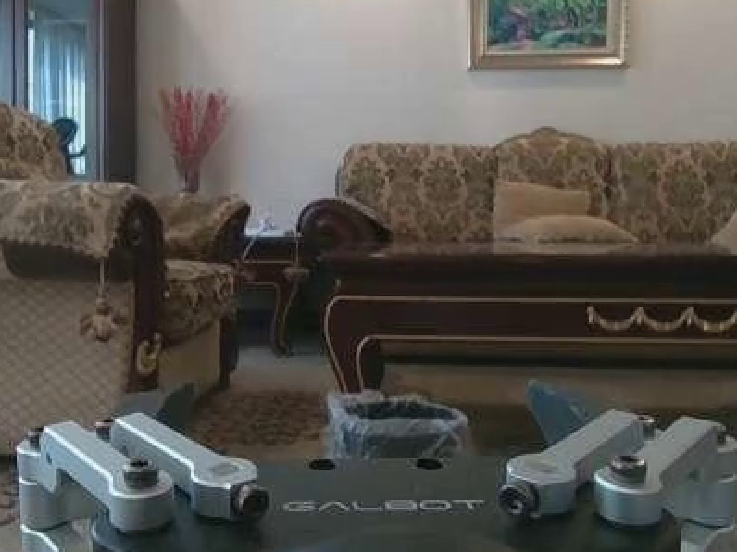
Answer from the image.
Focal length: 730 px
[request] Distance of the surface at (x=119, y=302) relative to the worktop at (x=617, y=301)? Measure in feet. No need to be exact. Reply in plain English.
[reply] Taking depth into account, the worktop at (x=617, y=301) and the surface at (x=119, y=302) are 4 ft apart.
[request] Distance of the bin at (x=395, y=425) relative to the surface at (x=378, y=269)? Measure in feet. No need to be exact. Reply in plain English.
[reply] Taking depth into account, the surface at (x=378, y=269) and the bin at (x=395, y=425) are 2 ft apart.
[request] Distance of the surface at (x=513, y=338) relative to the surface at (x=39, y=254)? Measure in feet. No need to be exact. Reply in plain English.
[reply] Taking depth into account, the surface at (x=39, y=254) and the surface at (x=513, y=338) are 4 ft apart.
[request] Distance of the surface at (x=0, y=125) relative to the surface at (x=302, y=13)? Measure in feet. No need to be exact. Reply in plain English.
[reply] Taking depth into account, the surface at (x=302, y=13) and the surface at (x=0, y=125) are 7 ft apart.
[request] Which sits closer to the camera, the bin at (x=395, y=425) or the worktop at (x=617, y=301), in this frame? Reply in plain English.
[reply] In this photo, of the bin at (x=395, y=425) and the worktop at (x=617, y=301), the one closer to the camera is the bin.
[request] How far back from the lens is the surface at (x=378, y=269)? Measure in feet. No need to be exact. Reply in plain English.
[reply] The distance between the lens and the surface at (x=378, y=269) is 6 ft.
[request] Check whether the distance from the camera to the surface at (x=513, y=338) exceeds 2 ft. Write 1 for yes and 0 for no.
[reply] 1
